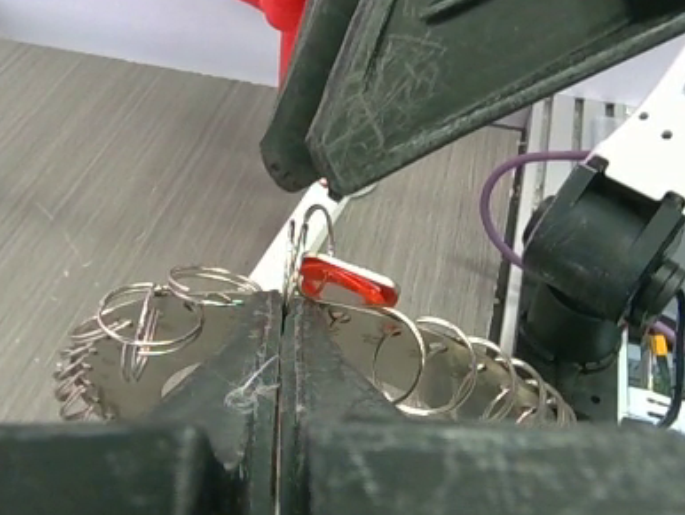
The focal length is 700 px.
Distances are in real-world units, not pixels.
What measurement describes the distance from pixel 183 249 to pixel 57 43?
1.448 ft

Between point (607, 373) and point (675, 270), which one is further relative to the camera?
point (607, 373)

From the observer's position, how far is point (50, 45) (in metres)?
0.843

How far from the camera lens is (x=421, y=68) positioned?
131 millimetres

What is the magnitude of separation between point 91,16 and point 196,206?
0.355m

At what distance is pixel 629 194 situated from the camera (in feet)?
1.335

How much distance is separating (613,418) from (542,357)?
0.189 ft

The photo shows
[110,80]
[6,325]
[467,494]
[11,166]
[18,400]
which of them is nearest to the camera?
[467,494]

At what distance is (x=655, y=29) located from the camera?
13.8cm

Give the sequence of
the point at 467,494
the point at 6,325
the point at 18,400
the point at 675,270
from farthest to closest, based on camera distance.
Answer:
the point at 6,325, the point at 18,400, the point at 675,270, the point at 467,494

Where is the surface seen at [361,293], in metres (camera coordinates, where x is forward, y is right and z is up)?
(0.149, 0.004, -0.008)

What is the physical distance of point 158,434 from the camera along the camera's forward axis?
36 millimetres

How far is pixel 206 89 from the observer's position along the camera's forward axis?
28.29 inches

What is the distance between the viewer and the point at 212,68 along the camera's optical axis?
80.8 centimetres

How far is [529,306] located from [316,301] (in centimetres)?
38.2

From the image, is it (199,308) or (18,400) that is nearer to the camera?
(199,308)

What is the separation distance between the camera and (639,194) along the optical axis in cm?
40.5

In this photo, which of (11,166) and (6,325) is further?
(11,166)

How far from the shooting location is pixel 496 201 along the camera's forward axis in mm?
625

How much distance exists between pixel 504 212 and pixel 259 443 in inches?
22.22

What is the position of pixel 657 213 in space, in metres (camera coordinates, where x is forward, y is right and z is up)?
(0.398, 0.174, 0.024)

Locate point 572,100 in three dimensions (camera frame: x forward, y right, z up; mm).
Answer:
(727, 235, 162)
